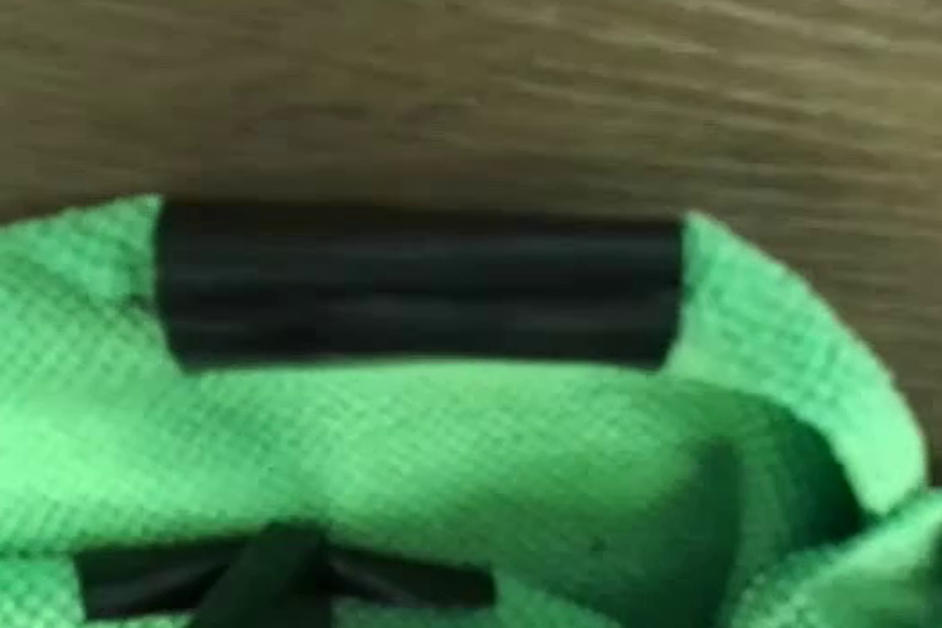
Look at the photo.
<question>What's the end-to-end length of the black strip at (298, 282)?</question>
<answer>My estimate is 50 millimetres.</answer>
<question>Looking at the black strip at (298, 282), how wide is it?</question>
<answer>The black strip at (298, 282): about 14 millimetres.</answer>
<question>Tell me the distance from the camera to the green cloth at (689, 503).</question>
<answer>About 151 millimetres from the camera.</answer>
